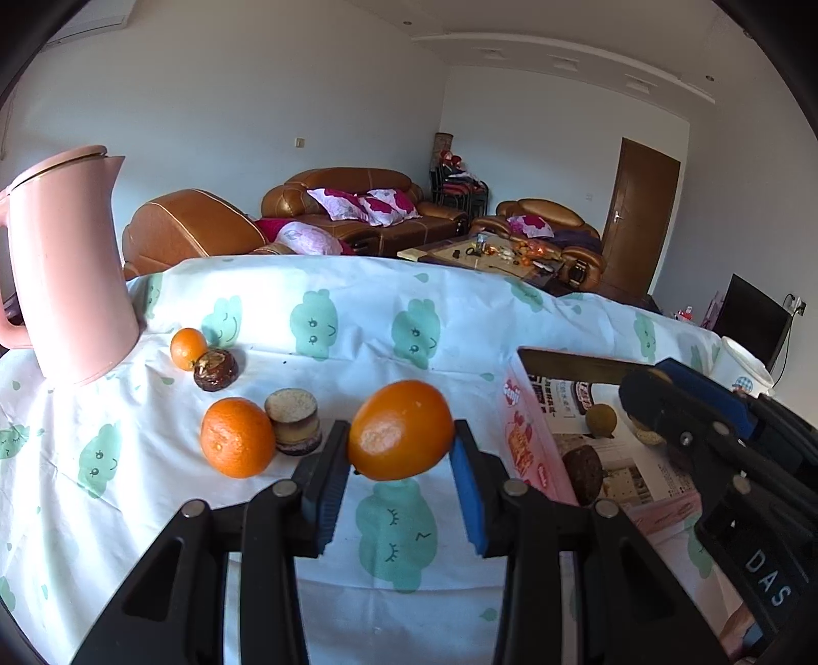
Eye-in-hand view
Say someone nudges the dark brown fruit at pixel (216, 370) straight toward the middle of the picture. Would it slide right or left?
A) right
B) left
A) right
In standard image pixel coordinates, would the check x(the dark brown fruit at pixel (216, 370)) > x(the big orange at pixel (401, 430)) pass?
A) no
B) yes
A) no
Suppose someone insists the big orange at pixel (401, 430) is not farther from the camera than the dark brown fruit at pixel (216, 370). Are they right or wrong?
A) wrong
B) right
B) right
